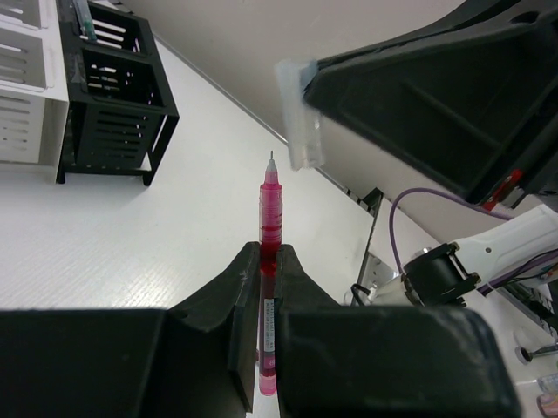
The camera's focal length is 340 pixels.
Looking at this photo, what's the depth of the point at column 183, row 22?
0.722 m.

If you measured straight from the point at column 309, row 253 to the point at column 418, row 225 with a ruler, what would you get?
Best guess: 0.373 m.

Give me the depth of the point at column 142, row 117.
The camera is 0.372 m from the point at column 142, row 117.

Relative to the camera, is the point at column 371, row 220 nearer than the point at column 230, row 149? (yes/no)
no

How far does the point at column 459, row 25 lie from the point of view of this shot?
Looks like 0.129 m.

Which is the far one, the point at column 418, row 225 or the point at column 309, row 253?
The point at column 418, row 225 is the more distant one.

